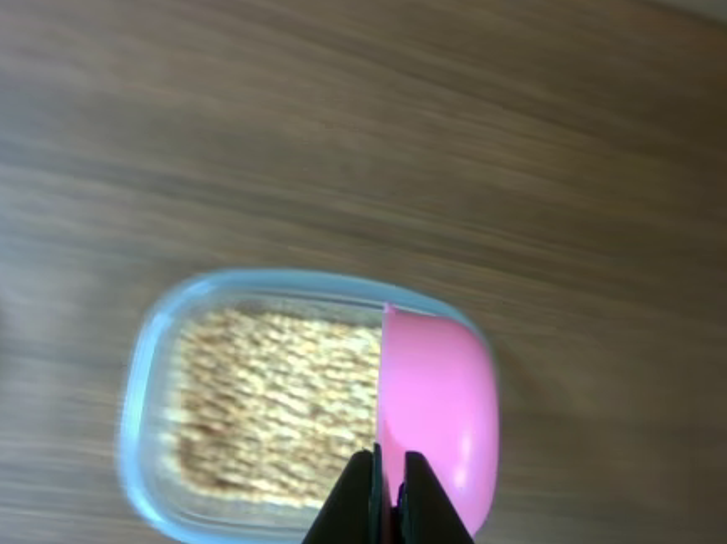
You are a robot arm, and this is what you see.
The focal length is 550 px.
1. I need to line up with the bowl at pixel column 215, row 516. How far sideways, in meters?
Approximately 0.074 meters left.
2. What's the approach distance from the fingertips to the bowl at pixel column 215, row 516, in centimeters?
Approx. 9.3 centimeters.
